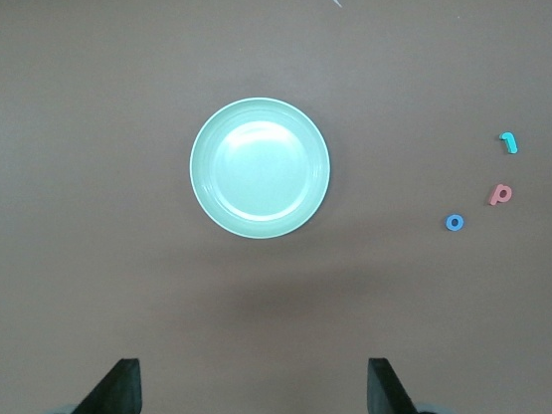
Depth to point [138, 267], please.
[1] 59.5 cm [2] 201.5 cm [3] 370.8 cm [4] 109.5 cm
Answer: 1
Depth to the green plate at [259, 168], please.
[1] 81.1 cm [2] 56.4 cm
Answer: 2
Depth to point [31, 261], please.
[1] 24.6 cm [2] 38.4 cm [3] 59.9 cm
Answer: 3
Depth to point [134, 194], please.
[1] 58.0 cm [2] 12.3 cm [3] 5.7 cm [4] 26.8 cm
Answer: 1
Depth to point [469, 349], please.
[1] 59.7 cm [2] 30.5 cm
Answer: 1
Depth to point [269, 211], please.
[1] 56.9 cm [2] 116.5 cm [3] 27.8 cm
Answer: 1
